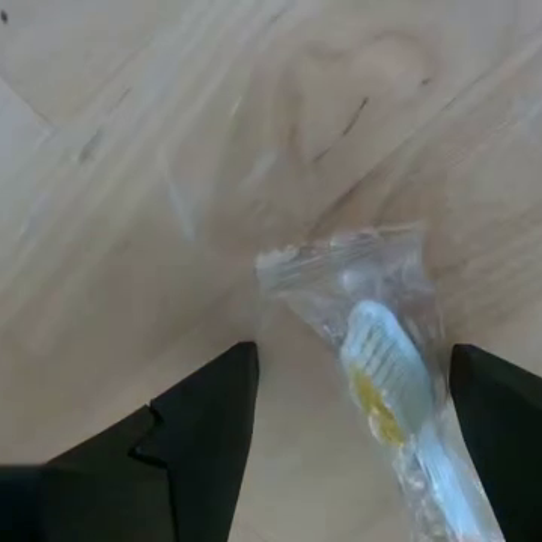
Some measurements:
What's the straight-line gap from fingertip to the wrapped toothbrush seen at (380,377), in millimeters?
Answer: 9 mm.
